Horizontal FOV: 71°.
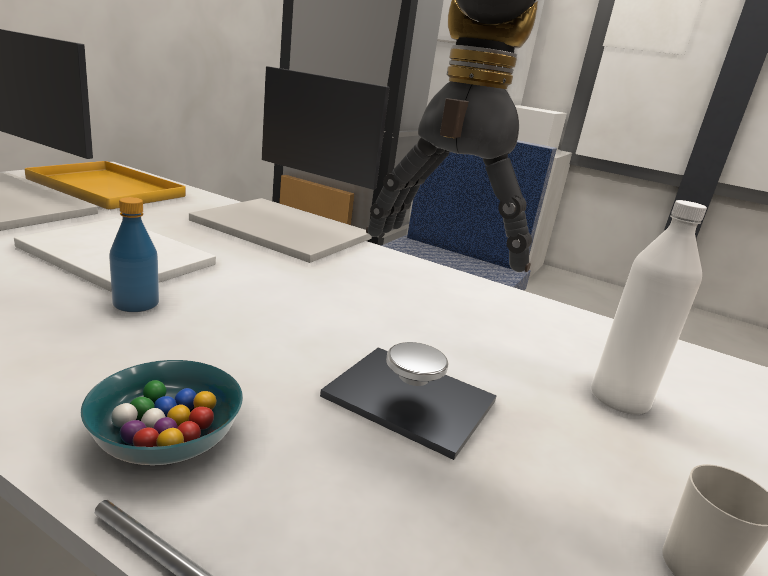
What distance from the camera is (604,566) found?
1.567 ft

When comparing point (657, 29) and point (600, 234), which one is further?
point (600, 234)

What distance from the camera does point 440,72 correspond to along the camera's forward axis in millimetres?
2961

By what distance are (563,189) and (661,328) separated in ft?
9.672

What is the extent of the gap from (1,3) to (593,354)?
88.67 inches

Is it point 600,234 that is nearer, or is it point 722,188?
point 722,188

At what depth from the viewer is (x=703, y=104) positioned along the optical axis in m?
2.851

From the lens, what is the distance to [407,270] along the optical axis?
1.097 meters

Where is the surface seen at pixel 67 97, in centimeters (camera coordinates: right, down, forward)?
(-63.9, -38.5, 107.7)

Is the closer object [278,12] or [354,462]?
[354,462]

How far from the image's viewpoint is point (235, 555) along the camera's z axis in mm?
437

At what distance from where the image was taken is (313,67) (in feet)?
6.767

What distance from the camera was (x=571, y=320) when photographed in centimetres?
97.5

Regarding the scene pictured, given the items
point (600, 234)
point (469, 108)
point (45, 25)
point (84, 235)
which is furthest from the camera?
point (600, 234)

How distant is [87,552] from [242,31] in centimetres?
292.2

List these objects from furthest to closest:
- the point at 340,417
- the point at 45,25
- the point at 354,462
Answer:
1. the point at 45,25
2. the point at 340,417
3. the point at 354,462

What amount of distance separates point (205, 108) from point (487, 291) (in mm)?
2274

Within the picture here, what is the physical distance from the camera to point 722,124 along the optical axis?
2.785 metres

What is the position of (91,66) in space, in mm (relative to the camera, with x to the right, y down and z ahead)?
(-1211, -917, 2209)

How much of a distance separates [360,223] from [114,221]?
1177mm

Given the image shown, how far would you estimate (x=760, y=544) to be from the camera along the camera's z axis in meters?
0.435

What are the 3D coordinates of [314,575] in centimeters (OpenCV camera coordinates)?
(-5.6, 23.2, 43.0)

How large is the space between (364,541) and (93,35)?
2.421 metres
